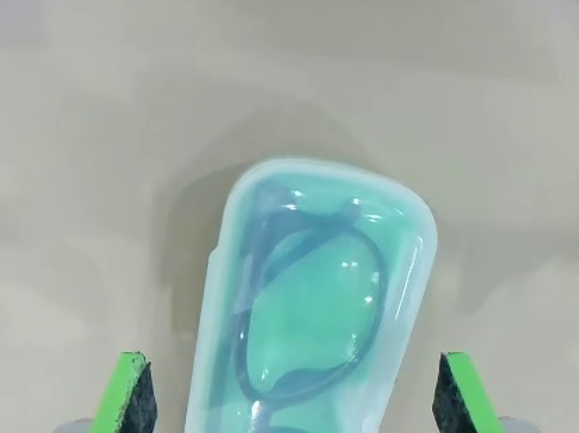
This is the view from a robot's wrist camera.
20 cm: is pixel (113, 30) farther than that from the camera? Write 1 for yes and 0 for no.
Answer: 0
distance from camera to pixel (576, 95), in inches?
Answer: 6.2 in
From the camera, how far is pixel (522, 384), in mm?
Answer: 187 mm
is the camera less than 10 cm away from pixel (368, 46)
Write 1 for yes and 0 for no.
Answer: 0
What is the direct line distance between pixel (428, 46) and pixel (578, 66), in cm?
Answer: 5.8 cm
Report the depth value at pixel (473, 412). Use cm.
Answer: 10.4 cm
